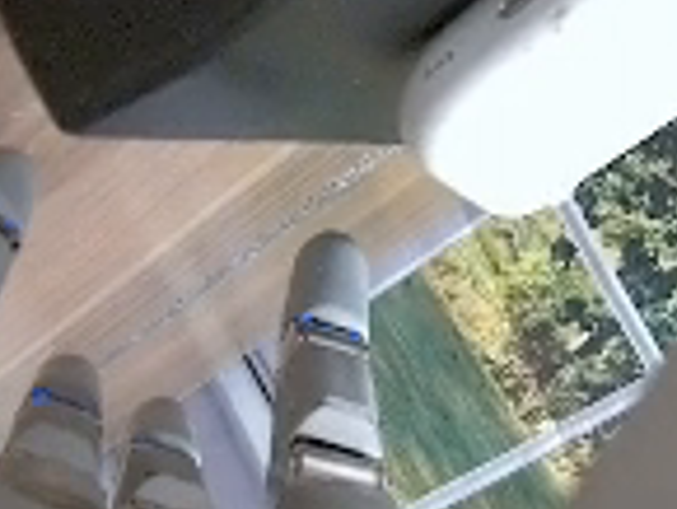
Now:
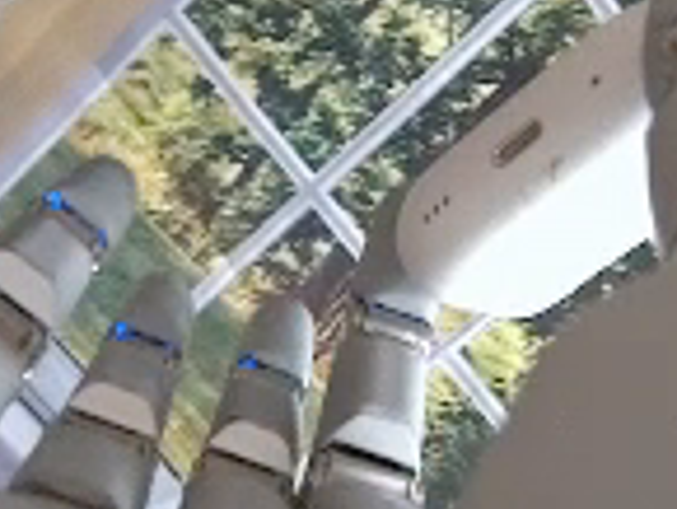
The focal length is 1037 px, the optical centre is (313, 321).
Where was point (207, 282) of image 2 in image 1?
[531, 444]
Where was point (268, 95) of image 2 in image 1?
[631, 269]
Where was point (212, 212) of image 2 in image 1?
[549, 374]
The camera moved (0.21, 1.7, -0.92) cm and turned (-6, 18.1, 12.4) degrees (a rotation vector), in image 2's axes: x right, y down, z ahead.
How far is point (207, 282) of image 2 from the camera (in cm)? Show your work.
Match in image 1: (531, 444)
Lens distortion: small, but non-square pixels can throw off triangulation
Depth: about 66.6 cm
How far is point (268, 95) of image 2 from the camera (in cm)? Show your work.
Match in image 1: (631, 269)
Lens distortion: small, but non-square pixels can throw off triangulation
Depth: about 62.8 cm
